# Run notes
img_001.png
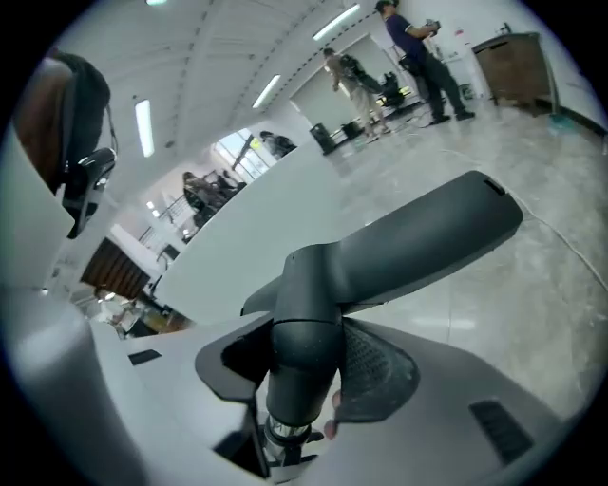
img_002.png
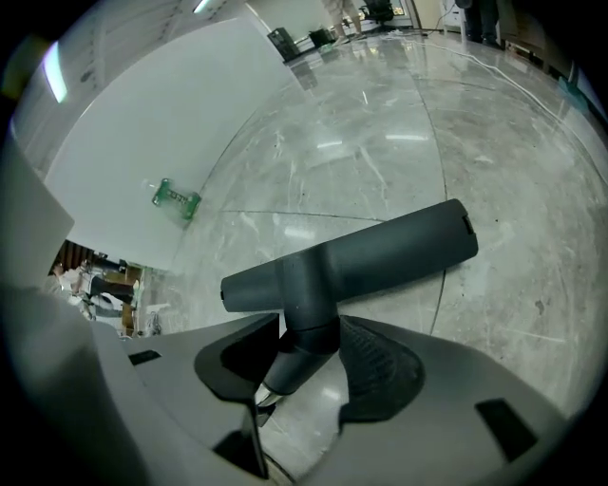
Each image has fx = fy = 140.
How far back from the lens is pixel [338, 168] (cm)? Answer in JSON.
{"result_cm": 18}
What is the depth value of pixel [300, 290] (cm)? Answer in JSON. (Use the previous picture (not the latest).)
{"result_cm": 10}
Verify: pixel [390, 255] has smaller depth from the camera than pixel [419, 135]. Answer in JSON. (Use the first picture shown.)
{"result": true}
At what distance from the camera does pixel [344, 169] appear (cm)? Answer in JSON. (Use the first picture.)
{"result_cm": 184}
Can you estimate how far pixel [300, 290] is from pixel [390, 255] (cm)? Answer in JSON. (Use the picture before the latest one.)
{"result_cm": 6}
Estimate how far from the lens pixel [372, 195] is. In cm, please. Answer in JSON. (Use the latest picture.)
{"result_cm": 14}
